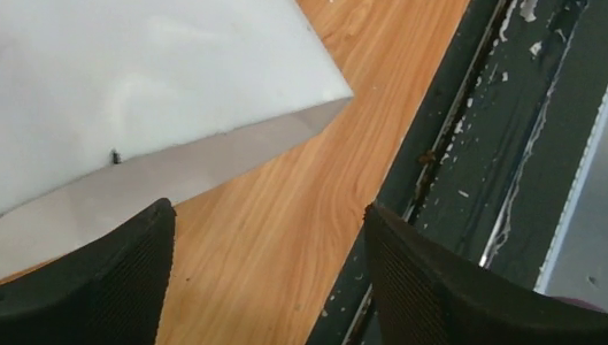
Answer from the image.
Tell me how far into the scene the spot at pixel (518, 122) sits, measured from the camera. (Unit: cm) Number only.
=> 40.9
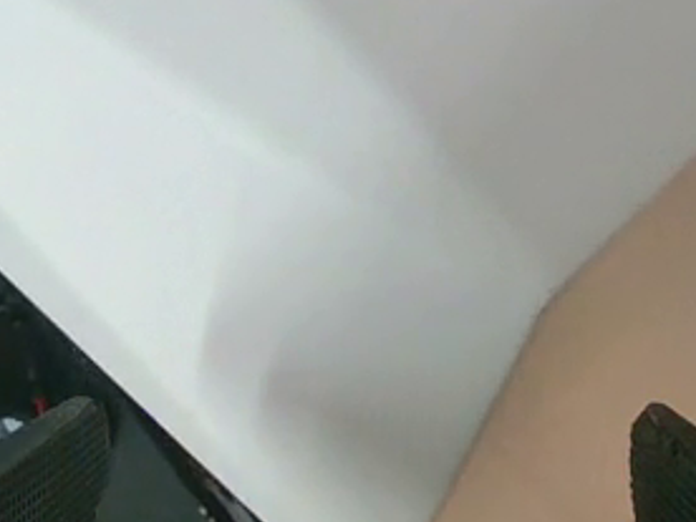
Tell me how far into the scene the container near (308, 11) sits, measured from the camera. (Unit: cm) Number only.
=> 14.3
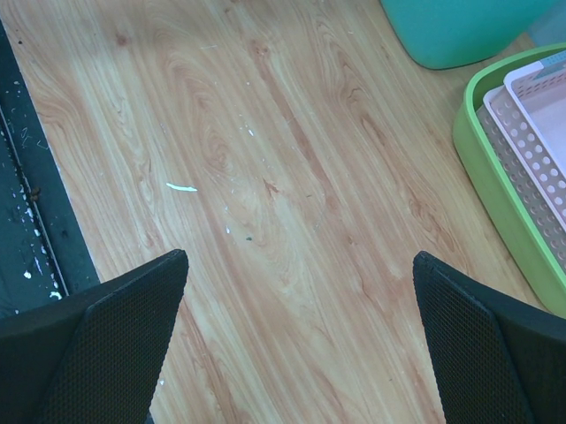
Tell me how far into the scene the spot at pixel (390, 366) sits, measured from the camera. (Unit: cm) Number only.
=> 40.7
